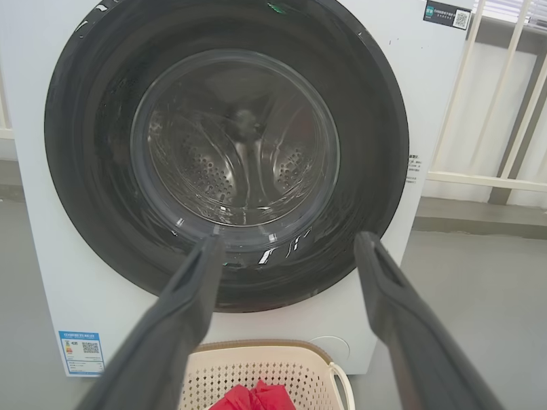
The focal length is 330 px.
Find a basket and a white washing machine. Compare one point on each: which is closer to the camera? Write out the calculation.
Basket: at (289, 363), depth ~ 58.8 cm
White washing machine: at (229, 76), depth ~ 44.5 cm
Compare the depths: 44.5 < 58.8
Closer: white washing machine
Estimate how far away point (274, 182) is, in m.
0.535
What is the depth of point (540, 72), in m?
1.403
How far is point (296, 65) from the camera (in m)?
0.422
